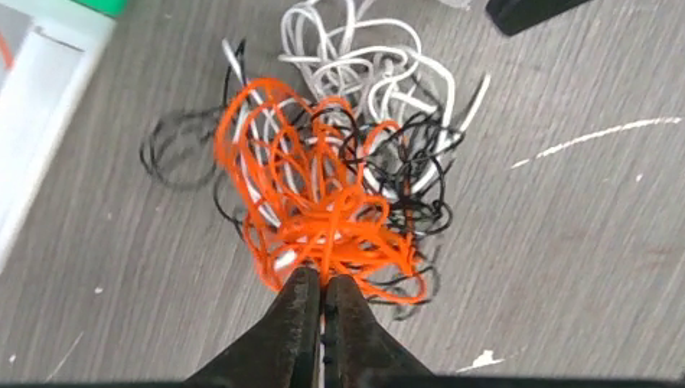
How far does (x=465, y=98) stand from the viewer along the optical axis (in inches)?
11.05

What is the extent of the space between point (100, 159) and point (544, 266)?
0.212m

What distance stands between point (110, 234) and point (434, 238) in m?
0.150

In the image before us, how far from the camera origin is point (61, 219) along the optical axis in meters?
0.280

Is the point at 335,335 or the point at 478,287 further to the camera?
the point at 478,287

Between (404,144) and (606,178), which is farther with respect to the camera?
(606,178)

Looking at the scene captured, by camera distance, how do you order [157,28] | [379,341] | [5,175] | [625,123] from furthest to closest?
[625,123]
[157,28]
[5,175]
[379,341]

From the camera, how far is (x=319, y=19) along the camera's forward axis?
0.267 metres

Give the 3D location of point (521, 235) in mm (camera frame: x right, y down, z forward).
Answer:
(84, 20, 296)

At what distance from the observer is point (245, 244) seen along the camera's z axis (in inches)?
11.37

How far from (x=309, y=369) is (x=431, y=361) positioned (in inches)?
8.96

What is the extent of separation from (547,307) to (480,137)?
0.091 meters

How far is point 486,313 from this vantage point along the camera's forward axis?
30.3 cm

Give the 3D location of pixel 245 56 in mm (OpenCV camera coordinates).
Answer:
(-42, -59, 271)

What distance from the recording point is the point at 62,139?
0.895 ft

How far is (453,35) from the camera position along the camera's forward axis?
0.275m

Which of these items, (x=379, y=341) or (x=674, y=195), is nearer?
(x=379, y=341)

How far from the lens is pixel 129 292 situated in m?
0.289

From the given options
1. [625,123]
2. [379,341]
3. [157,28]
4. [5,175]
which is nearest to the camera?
[379,341]

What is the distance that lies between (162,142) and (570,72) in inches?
7.27

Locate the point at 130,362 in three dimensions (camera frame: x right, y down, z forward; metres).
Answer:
(-0.103, 0.082, 0.297)

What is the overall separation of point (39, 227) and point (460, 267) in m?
0.196

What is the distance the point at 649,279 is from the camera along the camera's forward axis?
305mm
